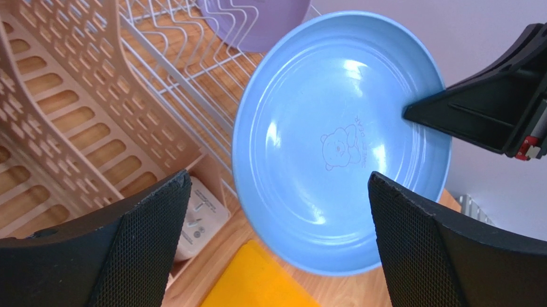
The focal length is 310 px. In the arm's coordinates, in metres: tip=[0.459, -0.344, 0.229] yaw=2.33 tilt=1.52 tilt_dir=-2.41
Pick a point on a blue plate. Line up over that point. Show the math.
Blue plate: pixel (322, 130)
Going straight down, the gripper lands at: (167, 268)
Offset right in the picture ≈ 0.060 m
Offset up in the picture ≈ 0.077 m
Picture right, in the arm's axes = (cos(yaw), sin(yaw)) = (cos(2.33), sin(2.33)) = (-0.688, 0.725)
Picture up, in the arm's axes = (-sin(yaw), cos(yaw)) = (-0.725, -0.688)
Move = offset right · picture right + offset up · picture up = 0.060 · (-0.688, 0.725) + 0.077 · (-0.725, -0.688) = (-0.097, -0.009) m
Goal = tip + move = (0.459, -0.344) + (-0.097, -0.009) = (0.362, -0.353) m
Length of the move = √((-0.097)² + (-0.009)²) = 0.097 m
Lined up before moving (within 0.02 m)? 0.097 ≥ 0.02, so no
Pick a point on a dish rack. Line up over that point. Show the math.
Dish rack: pixel (113, 101)
Going straight down, the gripper lands at: (167, 268)
Offset right in the picture ≈ -0.097 m
Offset up in the picture ≈ 0.142 m
Picture right, in the arm's axes = (cos(yaw), sin(yaw)) = (cos(2.33), sin(2.33)) = (-0.688, 0.725)
Picture up, in the arm's axes = (-sin(yaw), cos(yaw)) = (-0.725, -0.688)
Move = offset right · picture right + offset up · picture up = -0.097 · (-0.688, 0.725) + 0.142 · (-0.725, -0.688) = (-0.036, -0.168) m
Goal = tip + move = (0.459, -0.344) + (-0.036, -0.168) = (0.423, -0.512) m
Length of the move = √((-0.036)² + (-0.168)²) = 0.172 m
Lined up before moving (within 0.02 m)? 0.172 ≥ 0.02, so no
